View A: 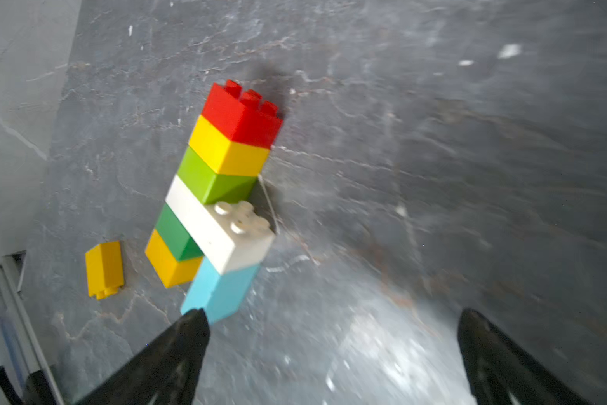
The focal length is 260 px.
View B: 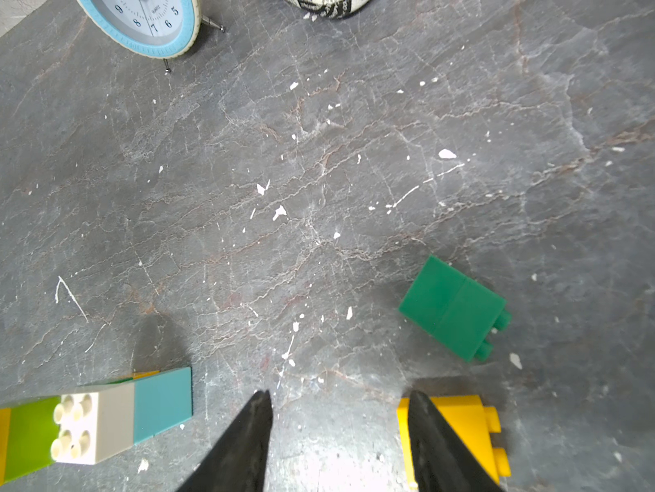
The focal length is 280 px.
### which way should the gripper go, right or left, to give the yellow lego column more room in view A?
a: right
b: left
a

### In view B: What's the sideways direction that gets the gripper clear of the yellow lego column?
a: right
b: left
b

